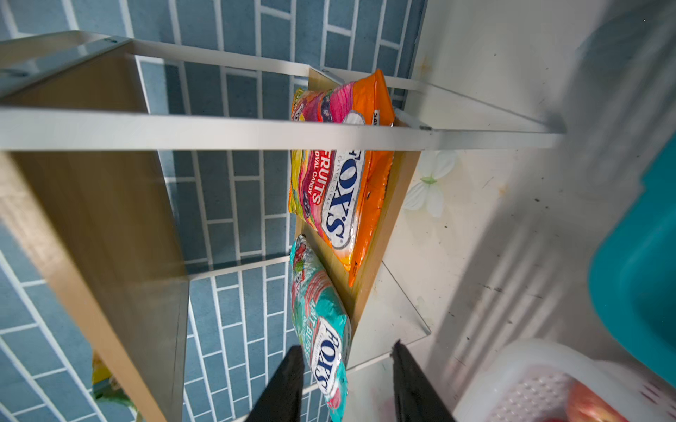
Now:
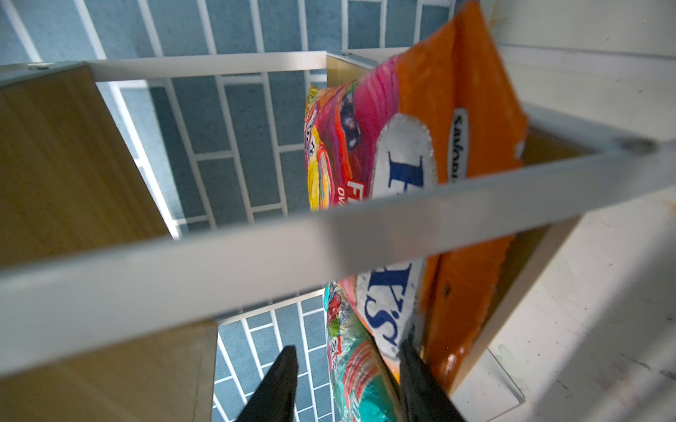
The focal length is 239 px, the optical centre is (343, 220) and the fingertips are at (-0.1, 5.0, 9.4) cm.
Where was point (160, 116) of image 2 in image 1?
[169, 88]
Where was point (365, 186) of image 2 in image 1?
[332, 155]
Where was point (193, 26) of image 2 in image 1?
[208, 26]
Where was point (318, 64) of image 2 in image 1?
[302, 73]
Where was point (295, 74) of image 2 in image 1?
[282, 76]
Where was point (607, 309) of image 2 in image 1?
[473, 256]
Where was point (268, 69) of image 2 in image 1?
[263, 69]
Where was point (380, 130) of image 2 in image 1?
[343, 118]
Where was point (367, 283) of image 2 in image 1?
[329, 205]
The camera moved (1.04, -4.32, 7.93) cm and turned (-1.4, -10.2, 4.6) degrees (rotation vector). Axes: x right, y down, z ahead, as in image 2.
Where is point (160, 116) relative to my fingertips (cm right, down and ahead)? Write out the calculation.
Same point in image 1: (169, 88)
Lens distortion: small
Corrected for the turn = (169, 88) rotated by (1.4, 10.2, -4.6) degrees = (217, 106)
Parallax in x = 217 − 160 = 57 px
Pixels from centre = 217 − 343 = -126 px
Depth = (focal length × move right − pixels from centre × move ahead) / parallax = (239 × 1.04 − (-126) × 7.93) / 57 = (248.56 − (-999.18)) / 57 = 1247.74 / 57 = 21.9 cm
Right of the camera ≈ -16.8 cm
Down from the camera ≈ -9.0 cm
Offset = (right, down, depth) − fingertips = (-16.8, -9.0, 21.9) − (-0.1, 5.0, 9.4) = (-16.7, -14.0, 12.5) cm
Would closing now pinch that exact spot? no
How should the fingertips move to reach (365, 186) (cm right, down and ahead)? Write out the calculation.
Same point in image 1: (332, 155)
Lens distortion: small, but non-square pixels can throw off triangulation
Depth by eye ≈ 10.8 cm
Right of the camera = (x − centre x) × depth / focal length = (365 − 343) × 10.8 / 239 = 1.0 cm
Down from the camera = (y − centre y) × depth / focal length = (186 − 220) × 10.8 / 239 = -1.5 cm
Offset = (right, down, depth) − fingertips = (1.0, -1.5, 10.8) − (-0.1, 5.0, 9.4) = (1.1, -6.5, 1.4) cm
Would closing now pinch that exact spot? no
